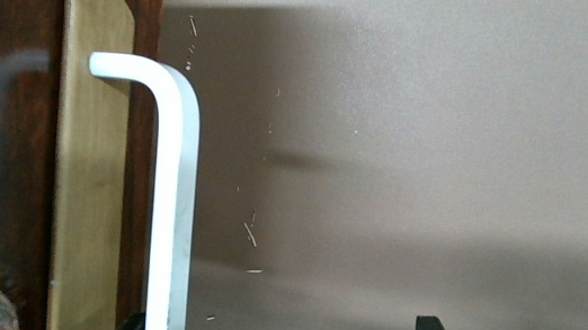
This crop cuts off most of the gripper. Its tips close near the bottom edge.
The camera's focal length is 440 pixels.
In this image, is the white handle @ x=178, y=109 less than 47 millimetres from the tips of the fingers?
no
